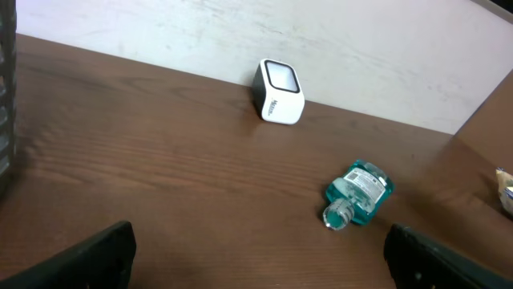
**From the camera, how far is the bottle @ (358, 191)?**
About 36.4 centimeters.

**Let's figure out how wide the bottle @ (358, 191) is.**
About 6.8 centimeters.

